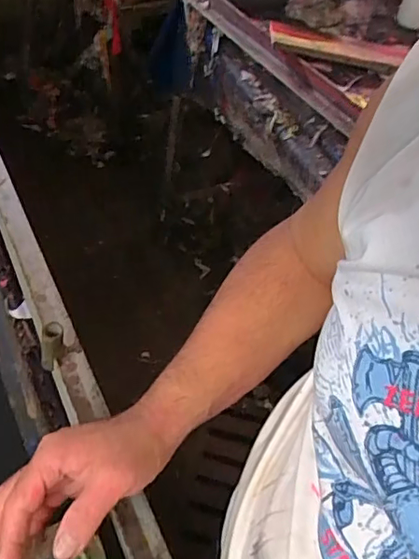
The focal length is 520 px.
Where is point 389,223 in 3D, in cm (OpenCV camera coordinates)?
(10.1, -3.2, 29.7)

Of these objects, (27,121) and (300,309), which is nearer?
(300,309)

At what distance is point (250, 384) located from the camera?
1.595 ft

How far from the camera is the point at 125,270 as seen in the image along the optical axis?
1882mm

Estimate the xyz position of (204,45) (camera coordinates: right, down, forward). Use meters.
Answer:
(-0.011, -0.589, 1.276)

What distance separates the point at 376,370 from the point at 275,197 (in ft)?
6.008

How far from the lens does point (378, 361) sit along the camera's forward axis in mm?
294

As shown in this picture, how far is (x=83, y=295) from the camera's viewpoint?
71.70 inches

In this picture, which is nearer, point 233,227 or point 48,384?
point 48,384

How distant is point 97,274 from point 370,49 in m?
1.154

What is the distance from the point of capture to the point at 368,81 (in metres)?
1.033

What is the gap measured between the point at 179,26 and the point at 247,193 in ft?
2.497

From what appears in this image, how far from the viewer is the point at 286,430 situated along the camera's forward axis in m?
0.421

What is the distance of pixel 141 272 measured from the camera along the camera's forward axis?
190.1cm

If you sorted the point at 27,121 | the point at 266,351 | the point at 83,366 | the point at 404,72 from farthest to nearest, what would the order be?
1. the point at 27,121
2. the point at 83,366
3. the point at 266,351
4. the point at 404,72

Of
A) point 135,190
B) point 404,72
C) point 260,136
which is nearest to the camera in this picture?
point 404,72

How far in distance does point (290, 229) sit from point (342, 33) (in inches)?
33.16

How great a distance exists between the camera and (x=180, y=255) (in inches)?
77.58

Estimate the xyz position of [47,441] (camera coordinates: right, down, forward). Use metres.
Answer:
(-0.127, 0.126, 0.407)

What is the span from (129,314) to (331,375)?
1.593 metres

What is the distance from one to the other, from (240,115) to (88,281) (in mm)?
874

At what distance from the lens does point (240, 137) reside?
1305mm

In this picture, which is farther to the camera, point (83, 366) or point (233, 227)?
point (233, 227)
